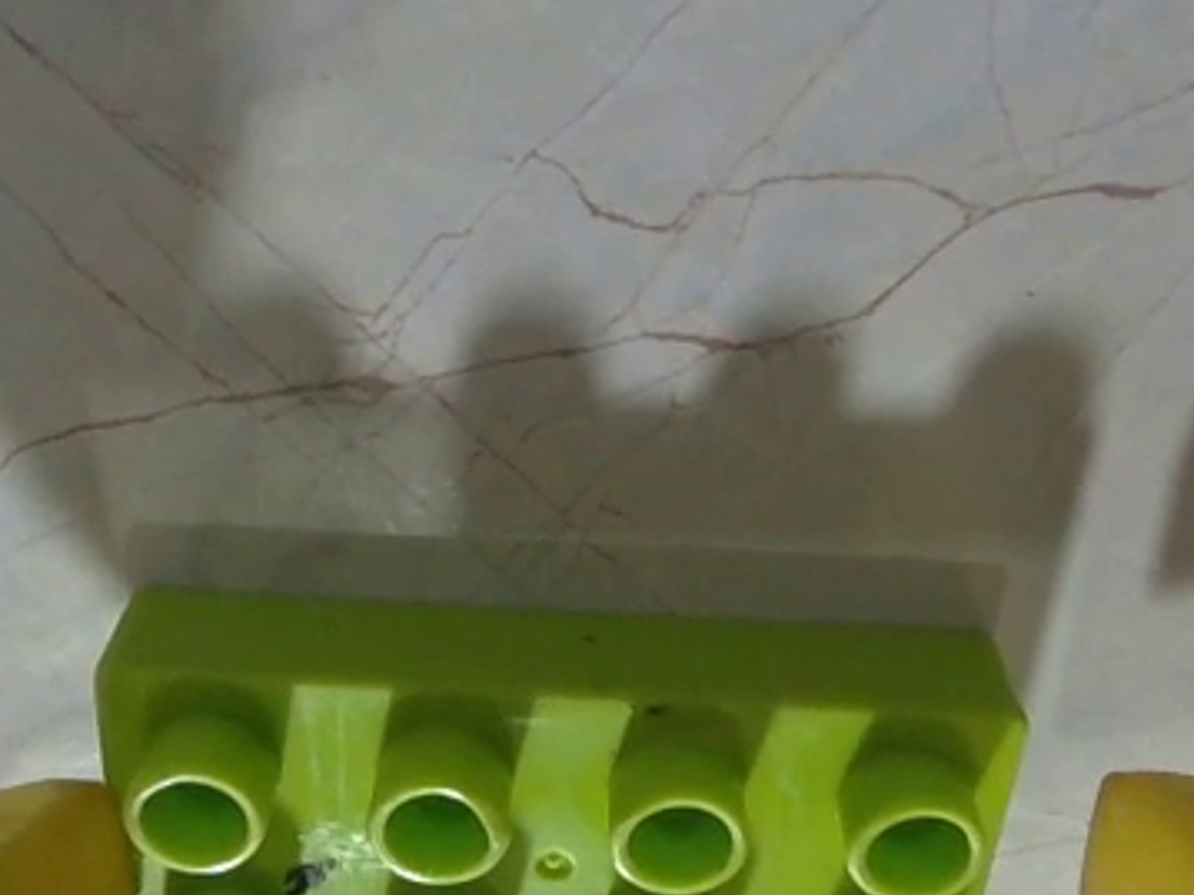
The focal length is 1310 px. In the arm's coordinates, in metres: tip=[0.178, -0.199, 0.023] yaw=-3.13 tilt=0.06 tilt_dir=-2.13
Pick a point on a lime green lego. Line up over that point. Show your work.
Lime green lego: pixel (560, 833)
Going straight down, the gripper lands at: (600, 848)
Gap right in the picture ≈ -0.003 m
Gap up in the picture ≈ 0.001 m
Picture right, in the arm's axes = (cos(yaw), sin(yaw)) = (cos(-3.13), sin(-3.13)) = (-1.000, -0.012)
Picture up, in the arm's axes = (-sin(yaw), cos(yaw)) = (0.012, -1.000)
Move = gap right × picture right + gap up × picture up = -0.003 × (-1.000, -0.012) + 0.001 × (0.012, -1.000) = (0.003, -0.001) m
Target = tip + move = (0.178, -0.199) + (0.003, -0.001) = (0.181, -0.200) m
Length of the move = √(0.003² + (-0.001)²) = 0.003 m
Lined up before the move (within 0.02 m)? 0.003 < 0.02, so yes
